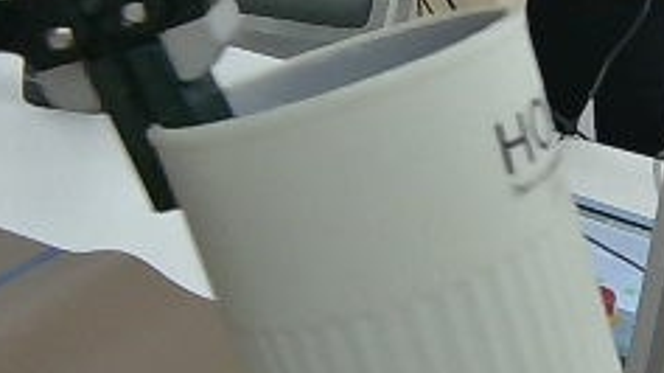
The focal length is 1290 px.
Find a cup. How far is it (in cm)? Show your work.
Pixel: (376, 208)
Endpoints: (243, 359), (577, 228)
Apparent span = sqrt((577 - 243)^2 + (359 - 228)^2) = 359 px
Actual span ≈ 7.0 cm
Distance = focal length * actual span / apparent span = 1290 * 7.0 / 359 = 25.2 cm
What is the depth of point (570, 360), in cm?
25.5
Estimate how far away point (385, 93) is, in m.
0.232
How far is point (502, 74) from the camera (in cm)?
24.7
